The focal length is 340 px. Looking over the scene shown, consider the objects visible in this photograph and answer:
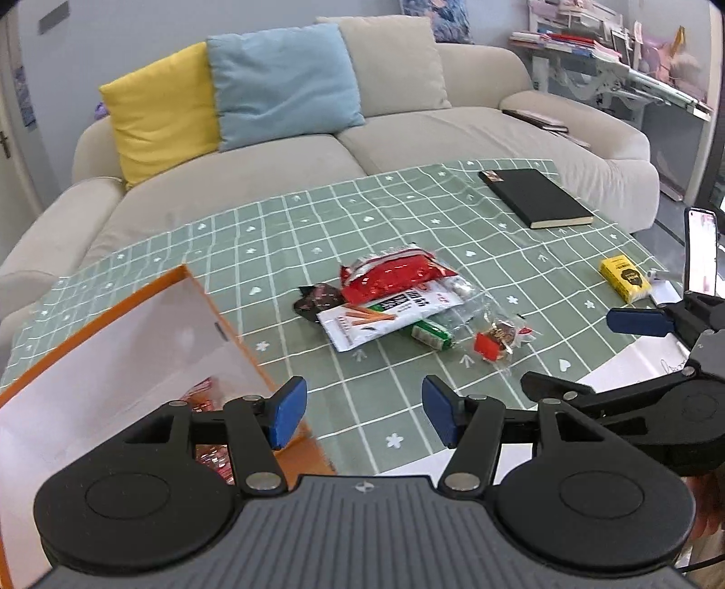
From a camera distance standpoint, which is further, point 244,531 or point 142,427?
point 142,427

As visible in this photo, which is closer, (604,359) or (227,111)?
(604,359)

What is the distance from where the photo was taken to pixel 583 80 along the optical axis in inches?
41.05

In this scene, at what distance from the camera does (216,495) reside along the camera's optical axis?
0.053 meters

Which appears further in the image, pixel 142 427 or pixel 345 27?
pixel 345 27

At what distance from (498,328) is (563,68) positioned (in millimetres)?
1596

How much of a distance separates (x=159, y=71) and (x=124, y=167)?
13.11 inches

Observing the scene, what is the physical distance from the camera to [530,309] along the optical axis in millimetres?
352

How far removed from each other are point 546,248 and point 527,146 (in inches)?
18.88

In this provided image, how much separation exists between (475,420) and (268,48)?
1078 mm

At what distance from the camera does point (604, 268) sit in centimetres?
37.5

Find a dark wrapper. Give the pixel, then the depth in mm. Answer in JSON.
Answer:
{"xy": [316, 297], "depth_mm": 352}

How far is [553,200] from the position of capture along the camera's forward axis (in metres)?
0.508

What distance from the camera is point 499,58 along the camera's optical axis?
3.528ft

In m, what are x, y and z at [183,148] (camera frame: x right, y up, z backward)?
(-0.556, 0.475, -0.853)

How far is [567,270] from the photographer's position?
15.53 inches

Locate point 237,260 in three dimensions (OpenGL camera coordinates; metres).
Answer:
(-0.188, 0.064, -0.474)

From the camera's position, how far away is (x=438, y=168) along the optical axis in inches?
24.99
